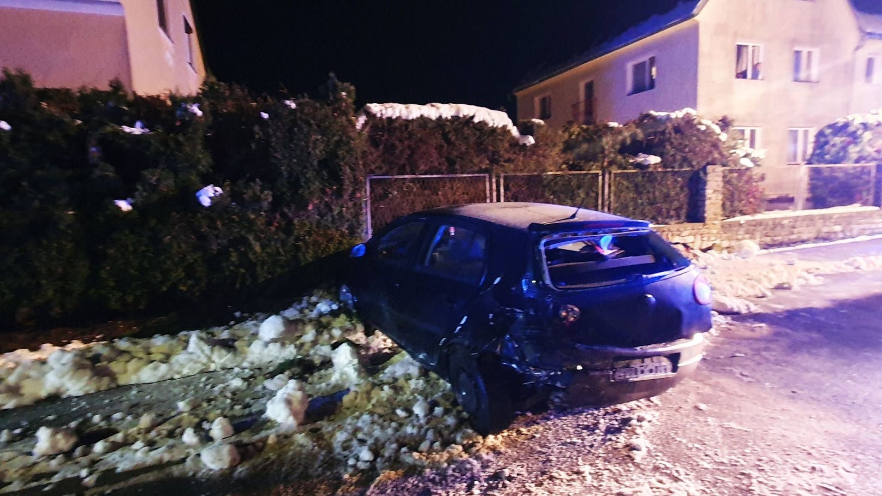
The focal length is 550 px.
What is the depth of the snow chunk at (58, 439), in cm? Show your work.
Edge pixels: (36, 439), (77, 439)
Real size ≈ 29.2 cm
Size in the image = 77 - 36 = 41 px
Depth = focal length * real size / size in the image = 550 * 29.2 / 41 = 391.7 cm
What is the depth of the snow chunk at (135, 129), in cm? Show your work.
Edge pixels: (120, 126), (149, 132)
Real size ≈ 33.8 cm
Size in the image = sqrt((149 - 120)^2 + (132 - 126)^2) = 30 px
Depth = focal length * real size / size in the image = 550 * 33.8 / 30 = 619.7 cm
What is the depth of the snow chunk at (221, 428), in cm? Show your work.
Edge pixels: (208, 434), (230, 423)
Real size ≈ 17.8 cm
Size in the image = sqrt((230 - 208)^2 + (434 - 423)^2) = 25 px
Depth = focal length * real size / size in the image = 550 * 17.8 / 25 = 391.6 cm
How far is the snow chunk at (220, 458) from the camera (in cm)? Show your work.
Edge pixels: (200, 456), (240, 456)
Real size ≈ 26.0 cm
Size in the image = 240 - 200 = 40 px
Depth = focal length * real size / size in the image = 550 * 26.0 / 40 = 357.5 cm
